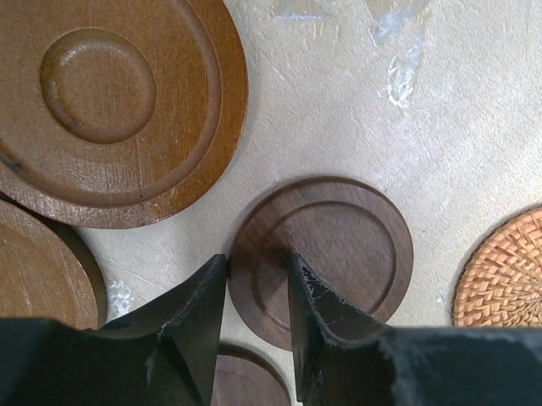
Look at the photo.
Question: How far forward until the jaws are level with the dark brown ringed wooden coaster located at (x=349, y=232)? Roughly is fine.
Answer: 10 mm

Question: Give me the fingertip distance to the small wooden coaster located at (x=46, y=282).
A. 177 mm
B. 88 mm
Answer: B.

Question: How should I move, left or right, to get my gripper in line with the woven rattan coaster located at (x=500, y=289)?
A. left
B. right
Answer: B.

Question: In order to align with the dark brown ringed wooden coaster located at (x=349, y=232), should the arm translate left or right?
A. left
B. right
Answer: B.

